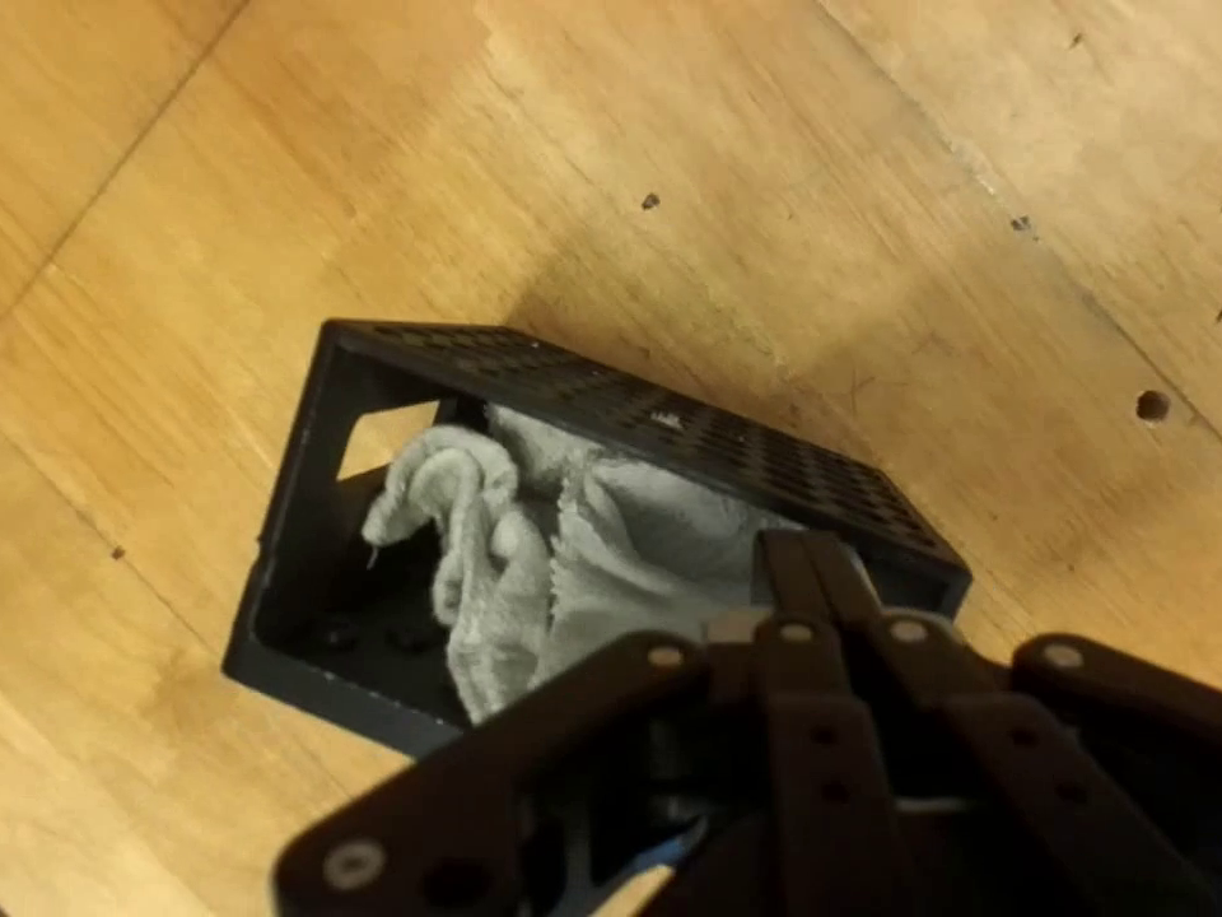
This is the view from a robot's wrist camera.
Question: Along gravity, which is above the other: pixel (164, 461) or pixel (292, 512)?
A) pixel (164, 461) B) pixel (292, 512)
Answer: B

